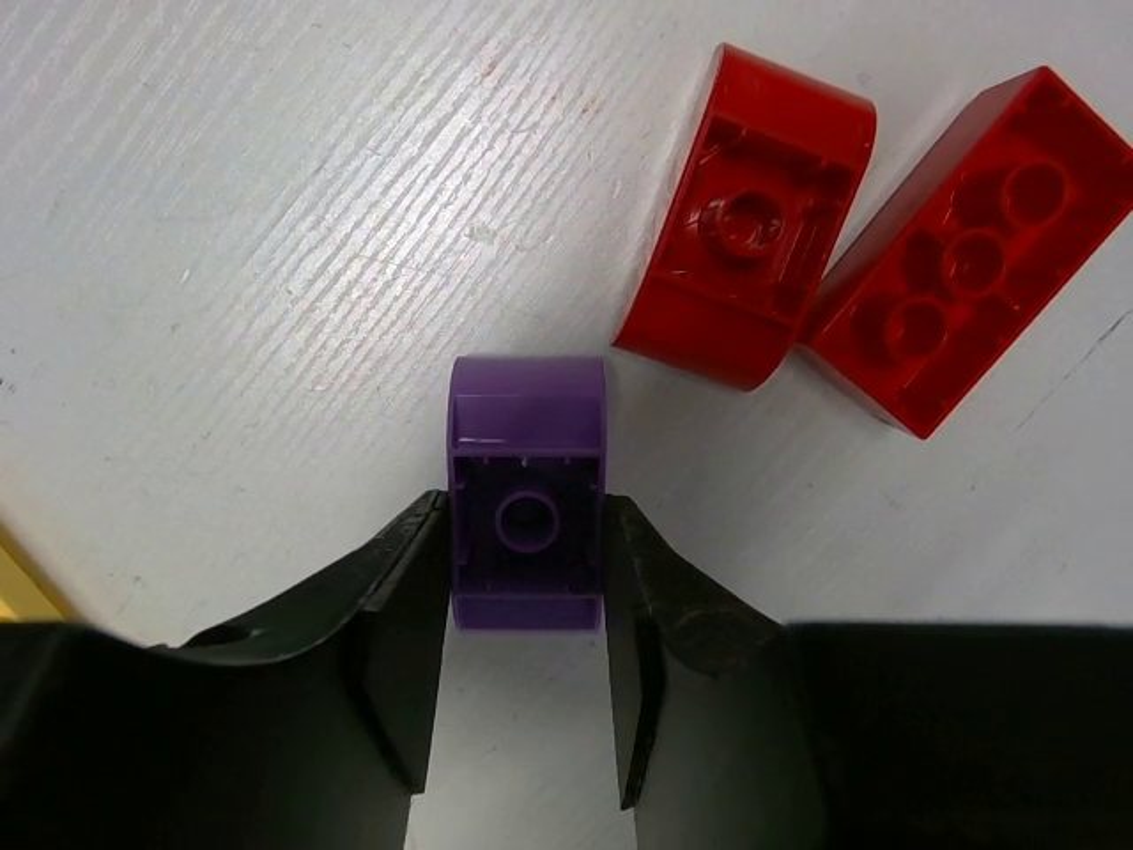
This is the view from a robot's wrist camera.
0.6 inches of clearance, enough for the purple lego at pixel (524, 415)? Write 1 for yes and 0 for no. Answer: 0
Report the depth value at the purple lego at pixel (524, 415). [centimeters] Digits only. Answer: 13.8
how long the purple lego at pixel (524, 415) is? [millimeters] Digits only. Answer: 58
